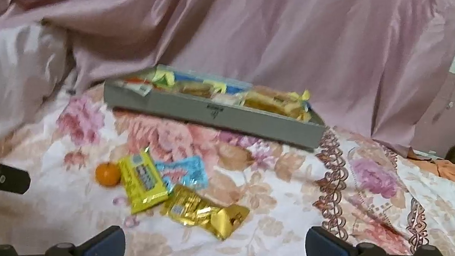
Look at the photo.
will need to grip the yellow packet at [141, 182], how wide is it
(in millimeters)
around 51 millimeters

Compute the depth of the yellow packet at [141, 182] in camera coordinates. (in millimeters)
around 363 millimeters

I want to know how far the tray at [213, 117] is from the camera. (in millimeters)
around 405 millimeters

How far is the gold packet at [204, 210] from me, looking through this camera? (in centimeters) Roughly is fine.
around 35 centimeters

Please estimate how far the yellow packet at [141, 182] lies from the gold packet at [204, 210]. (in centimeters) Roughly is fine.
around 9 centimeters

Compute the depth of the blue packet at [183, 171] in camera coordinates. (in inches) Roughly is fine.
around 16 inches

